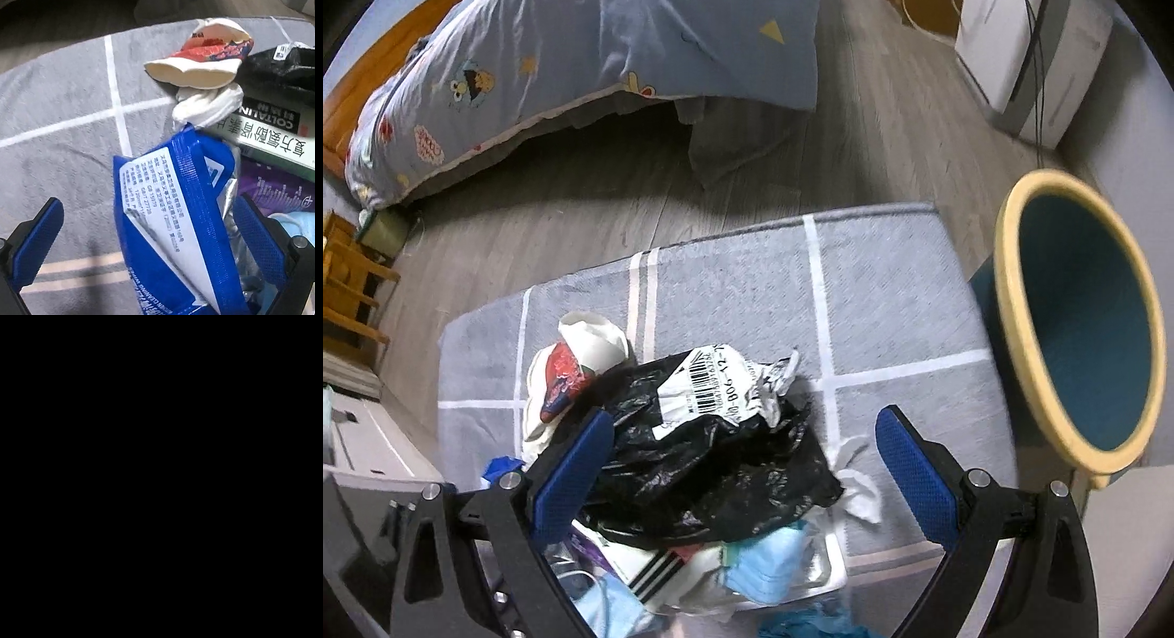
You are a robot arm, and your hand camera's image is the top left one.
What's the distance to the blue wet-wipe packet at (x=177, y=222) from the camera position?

10.7 cm

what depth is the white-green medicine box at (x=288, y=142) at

13.6 cm

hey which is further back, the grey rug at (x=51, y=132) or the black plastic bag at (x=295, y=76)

the grey rug

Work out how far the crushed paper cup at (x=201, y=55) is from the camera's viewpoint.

16.4 cm

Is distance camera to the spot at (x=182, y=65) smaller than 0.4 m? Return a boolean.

true

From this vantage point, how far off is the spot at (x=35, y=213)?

14.8 cm

